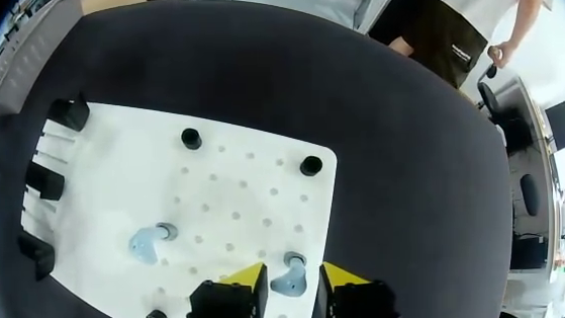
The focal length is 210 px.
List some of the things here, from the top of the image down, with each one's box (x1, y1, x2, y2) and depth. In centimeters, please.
light blue plastic part: [128, 223, 177, 265]; 8.4 cm
light blue plastic part: [270, 253, 307, 297]; 9.6 cm

